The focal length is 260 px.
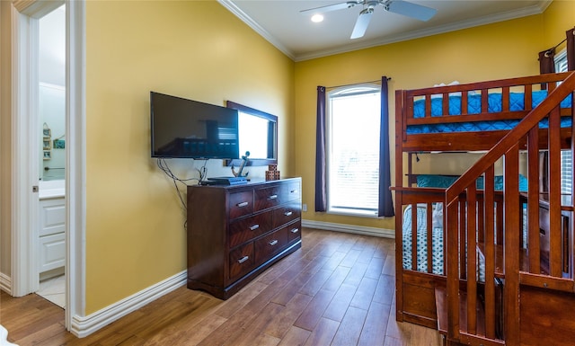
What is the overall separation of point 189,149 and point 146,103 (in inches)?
18.8

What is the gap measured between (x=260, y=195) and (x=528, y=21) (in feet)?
12.5

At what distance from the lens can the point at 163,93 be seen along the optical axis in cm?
221

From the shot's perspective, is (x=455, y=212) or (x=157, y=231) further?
(x=157, y=231)

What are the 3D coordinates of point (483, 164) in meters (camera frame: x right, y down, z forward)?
(0.99, -0.04, 1.29)

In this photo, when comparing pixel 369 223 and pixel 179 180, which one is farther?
pixel 369 223

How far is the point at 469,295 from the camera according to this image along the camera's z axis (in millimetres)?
1338

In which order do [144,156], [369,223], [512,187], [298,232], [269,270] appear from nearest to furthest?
1. [512,187]
2. [144,156]
3. [269,270]
4. [298,232]
5. [369,223]

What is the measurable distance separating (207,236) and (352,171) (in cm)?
269

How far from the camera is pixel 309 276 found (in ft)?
8.38

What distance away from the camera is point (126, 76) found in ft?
6.31

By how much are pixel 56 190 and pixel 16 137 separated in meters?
0.95

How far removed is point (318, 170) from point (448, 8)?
105 inches

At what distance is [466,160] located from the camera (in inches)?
137

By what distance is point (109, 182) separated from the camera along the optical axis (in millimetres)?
1819

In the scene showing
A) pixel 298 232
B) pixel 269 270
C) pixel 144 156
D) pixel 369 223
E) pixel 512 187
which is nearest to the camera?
pixel 512 187

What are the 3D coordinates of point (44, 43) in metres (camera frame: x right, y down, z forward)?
(-2.56, -1.37, 2.71)

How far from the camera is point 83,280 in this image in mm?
1675

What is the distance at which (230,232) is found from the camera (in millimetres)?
2180

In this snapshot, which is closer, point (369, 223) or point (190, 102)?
point (190, 102)

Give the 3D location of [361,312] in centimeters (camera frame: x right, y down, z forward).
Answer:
(56, 104, 193)

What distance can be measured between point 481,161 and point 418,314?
3.81 feet

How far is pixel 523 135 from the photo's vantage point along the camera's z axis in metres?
1.22
